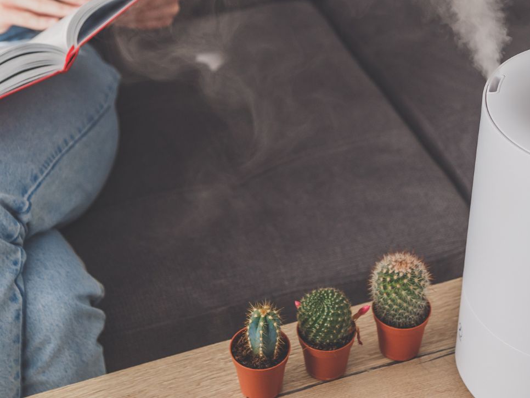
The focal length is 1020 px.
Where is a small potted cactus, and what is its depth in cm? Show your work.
Pixel: (400, 304)
Edge pixels: (400, 252), (400, 360)
Span in the image = 360 − 252 = 108 px
Real span ≈ 11.1 cm
Depth = focal length × real span ÷ span in the image = 1020 × 11.1 ÷ 108 = 104.8 cm
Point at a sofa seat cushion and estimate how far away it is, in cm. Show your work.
Pixel: (254, 185)
Edge pixels: (97, 278), (390, 106)
Span in the image = √((390 − 97)² + (278 − 106)²) = 340 px
Real span ≈ 48.4 cm
Depth = focal length × real span ÷ span in the image = 1020 × 48.4 ÷ 340 = 145.2 cm
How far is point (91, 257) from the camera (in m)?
1.370
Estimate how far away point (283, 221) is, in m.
1.408
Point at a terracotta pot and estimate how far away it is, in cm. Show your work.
Pixel: (400, 339)
Edge pixels: (378, 340), (421, 338)
Span in the image = √((421 − 378)² + (340 − 338)²) = 43 px
Real span ≈ 4.5 cm
Depth = focal length × real span ÷ span in the image = 1020 × 4.5 ÷ 43 = 106.7 cm
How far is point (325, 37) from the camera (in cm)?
185.1
